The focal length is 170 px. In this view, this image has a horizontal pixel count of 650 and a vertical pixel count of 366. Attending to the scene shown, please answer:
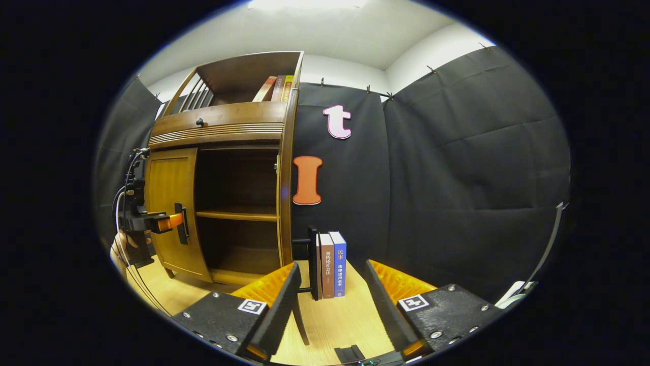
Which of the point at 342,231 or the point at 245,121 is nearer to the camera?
the point at 245,121

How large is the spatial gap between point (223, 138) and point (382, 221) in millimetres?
1021

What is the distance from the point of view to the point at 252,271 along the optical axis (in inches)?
21.04

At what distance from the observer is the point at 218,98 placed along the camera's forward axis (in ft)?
2.56

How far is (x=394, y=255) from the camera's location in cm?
94.5

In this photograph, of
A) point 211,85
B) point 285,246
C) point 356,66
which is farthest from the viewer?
point 356,66

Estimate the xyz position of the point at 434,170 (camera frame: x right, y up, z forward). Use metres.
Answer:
(0.595, 0.102, 0.753)

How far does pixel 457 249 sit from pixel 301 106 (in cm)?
136.4

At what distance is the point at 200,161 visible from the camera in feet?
1.42

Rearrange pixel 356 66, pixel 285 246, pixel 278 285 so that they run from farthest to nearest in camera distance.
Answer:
pixel 356 66
pixel 285 246
pixel 278 285

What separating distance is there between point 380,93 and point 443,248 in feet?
4.67

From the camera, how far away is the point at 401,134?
1.03 meters

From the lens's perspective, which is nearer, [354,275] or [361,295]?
[361,295]

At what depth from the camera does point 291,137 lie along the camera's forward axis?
0.16 metres

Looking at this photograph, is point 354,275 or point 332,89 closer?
point 354,275

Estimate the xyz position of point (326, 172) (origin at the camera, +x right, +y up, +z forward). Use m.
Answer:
(-0.001, 0.101, 1.006)

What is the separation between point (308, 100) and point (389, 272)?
1253 mm

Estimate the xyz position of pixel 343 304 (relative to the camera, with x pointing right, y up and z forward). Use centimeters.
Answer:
(6.6, -51.3, 47.2)

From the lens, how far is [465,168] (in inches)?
22.30

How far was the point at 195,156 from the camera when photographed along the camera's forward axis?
39.2cm

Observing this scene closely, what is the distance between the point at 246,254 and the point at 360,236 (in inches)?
27.59

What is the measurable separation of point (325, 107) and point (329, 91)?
0.711 ft

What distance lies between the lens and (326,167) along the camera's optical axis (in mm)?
1009
